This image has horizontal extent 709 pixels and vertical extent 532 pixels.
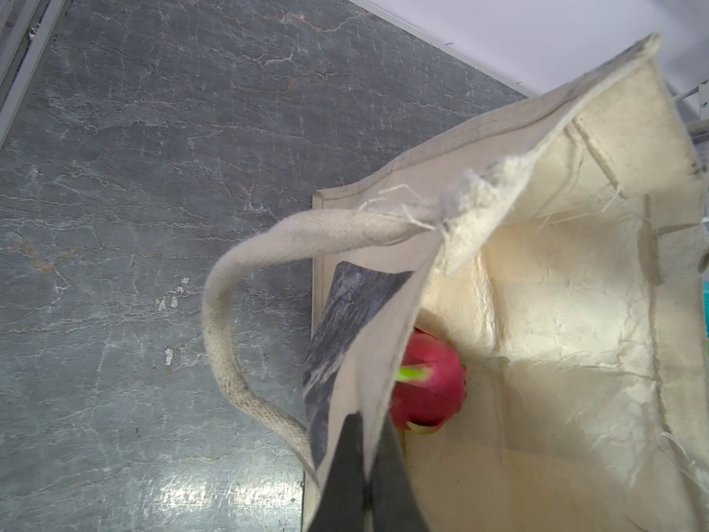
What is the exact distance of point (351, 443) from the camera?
0.079 m

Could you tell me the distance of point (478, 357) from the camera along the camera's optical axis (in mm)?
327

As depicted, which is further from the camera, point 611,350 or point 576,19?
point 576,19

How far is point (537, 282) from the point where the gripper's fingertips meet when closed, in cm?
24.4

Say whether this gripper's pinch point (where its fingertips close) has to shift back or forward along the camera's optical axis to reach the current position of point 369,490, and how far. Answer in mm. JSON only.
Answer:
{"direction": "back", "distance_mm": 25}

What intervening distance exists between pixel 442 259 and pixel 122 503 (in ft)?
1.116

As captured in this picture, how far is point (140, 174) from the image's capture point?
30.3 centimetres

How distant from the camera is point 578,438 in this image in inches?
10.03

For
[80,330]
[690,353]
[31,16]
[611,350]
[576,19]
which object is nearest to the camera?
[690,353]

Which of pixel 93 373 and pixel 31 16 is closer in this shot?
pixel 93 373

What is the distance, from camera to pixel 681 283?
0.210m

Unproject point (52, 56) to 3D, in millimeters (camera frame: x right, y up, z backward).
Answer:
(-293, 190, -294)

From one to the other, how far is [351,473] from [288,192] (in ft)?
1.038

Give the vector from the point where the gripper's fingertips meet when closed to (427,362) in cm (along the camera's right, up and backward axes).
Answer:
(6.4, -3.0, -17.0)

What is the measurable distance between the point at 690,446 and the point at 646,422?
0.080ft

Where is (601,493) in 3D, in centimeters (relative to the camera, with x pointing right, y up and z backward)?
(19.7, -16.9, -23.4)

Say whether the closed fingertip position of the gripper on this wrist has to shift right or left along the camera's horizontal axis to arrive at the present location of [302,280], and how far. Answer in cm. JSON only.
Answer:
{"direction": "left", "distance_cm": 5.9}

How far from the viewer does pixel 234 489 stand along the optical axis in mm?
289

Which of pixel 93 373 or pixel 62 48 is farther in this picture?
pixel 62 48

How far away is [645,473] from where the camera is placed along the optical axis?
0.222m

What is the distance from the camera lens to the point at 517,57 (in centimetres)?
50.2

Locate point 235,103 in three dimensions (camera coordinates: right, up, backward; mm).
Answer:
(-136, 175, -346)

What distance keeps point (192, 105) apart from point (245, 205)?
117mm

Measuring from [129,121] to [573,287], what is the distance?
44.7cm

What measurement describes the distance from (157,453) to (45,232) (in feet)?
0.685

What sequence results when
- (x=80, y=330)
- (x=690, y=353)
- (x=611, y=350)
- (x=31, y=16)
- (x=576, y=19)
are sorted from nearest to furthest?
(x=690, y=353) < (x=611, y=350) < (x=80, y=330) < (x=31, y=16) < (x=576, y=19)

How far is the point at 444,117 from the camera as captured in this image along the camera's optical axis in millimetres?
450
